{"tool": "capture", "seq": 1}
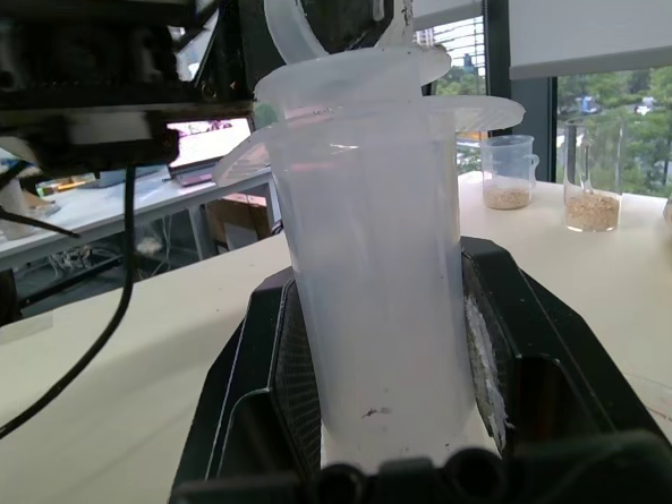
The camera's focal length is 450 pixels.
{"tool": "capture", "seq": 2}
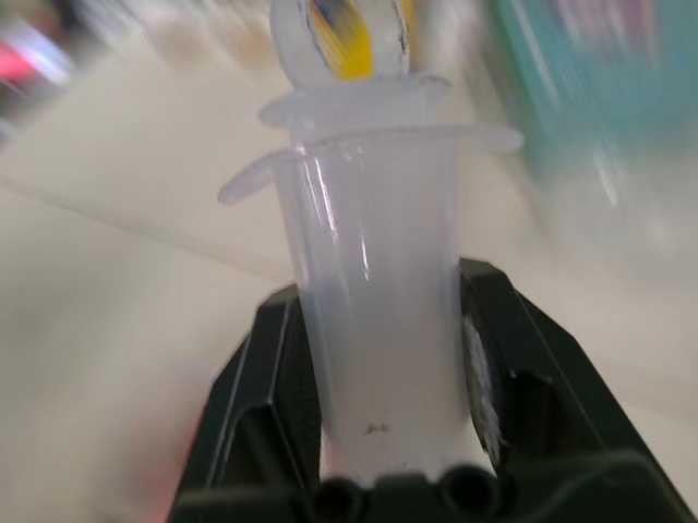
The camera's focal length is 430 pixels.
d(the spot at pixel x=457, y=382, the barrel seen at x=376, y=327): 20 mm.
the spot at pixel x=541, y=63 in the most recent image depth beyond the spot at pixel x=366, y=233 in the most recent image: 182 mm.
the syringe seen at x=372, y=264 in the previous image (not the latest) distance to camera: 75 mm.
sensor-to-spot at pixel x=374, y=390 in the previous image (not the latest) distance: 81 mm.
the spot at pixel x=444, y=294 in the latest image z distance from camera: 79 mm.
